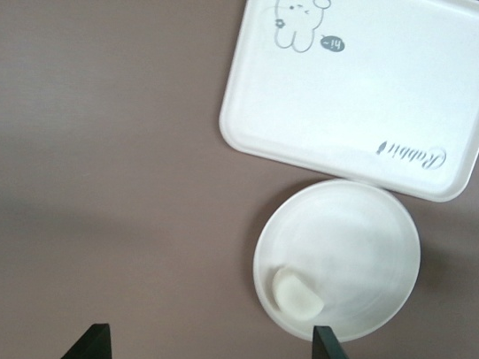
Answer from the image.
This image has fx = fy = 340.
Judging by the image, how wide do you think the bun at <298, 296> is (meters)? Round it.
0.05 m

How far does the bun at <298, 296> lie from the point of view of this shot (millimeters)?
424 mm

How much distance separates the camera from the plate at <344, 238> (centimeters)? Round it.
42 cm

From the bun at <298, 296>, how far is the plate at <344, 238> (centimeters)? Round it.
9 cm

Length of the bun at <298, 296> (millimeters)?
73 mm

